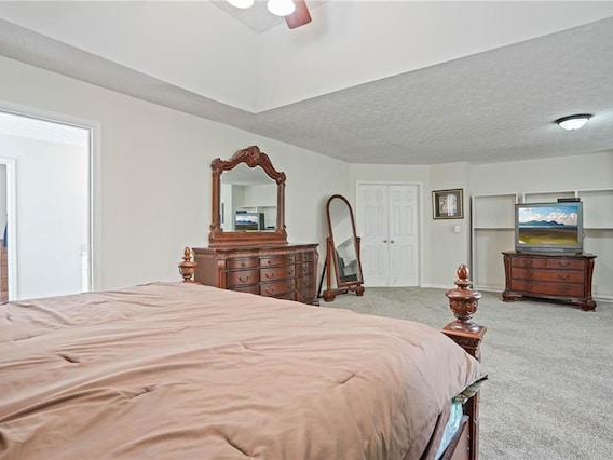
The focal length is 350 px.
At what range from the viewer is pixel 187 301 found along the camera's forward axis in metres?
1.73

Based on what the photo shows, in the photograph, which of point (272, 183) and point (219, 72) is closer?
point (219, 72)

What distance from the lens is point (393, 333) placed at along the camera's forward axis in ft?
3.89

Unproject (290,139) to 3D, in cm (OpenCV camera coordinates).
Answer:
(-22, -126, 489)

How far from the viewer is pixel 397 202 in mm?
6871

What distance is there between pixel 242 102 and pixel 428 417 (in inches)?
130

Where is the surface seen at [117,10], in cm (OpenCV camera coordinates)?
(-131, -152, 241)

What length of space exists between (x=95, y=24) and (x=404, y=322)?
2714 millimetres

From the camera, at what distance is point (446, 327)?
1.49m

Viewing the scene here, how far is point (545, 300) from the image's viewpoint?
17.8ft

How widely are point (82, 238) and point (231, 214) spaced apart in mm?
2527

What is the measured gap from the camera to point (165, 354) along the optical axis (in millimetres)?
981

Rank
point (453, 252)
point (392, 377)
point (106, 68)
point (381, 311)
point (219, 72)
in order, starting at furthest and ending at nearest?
point (453, 252) > point (381, 311) > point (219, 72) > point (106, 68) > point (392, 377)

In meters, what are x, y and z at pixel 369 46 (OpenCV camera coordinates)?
(0.51, -1.49, 2.83)

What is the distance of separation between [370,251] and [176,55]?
4.90m

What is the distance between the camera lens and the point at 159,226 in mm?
3440

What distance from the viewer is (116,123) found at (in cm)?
311

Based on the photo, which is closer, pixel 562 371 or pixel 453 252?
pixel 562 371

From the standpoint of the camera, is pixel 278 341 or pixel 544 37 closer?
pixel 278 341

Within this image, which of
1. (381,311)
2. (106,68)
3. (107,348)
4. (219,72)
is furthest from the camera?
(381,311)

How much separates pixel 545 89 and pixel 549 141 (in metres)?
2.23

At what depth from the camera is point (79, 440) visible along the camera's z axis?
61cm

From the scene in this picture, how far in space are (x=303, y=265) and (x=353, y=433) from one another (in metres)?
4.05
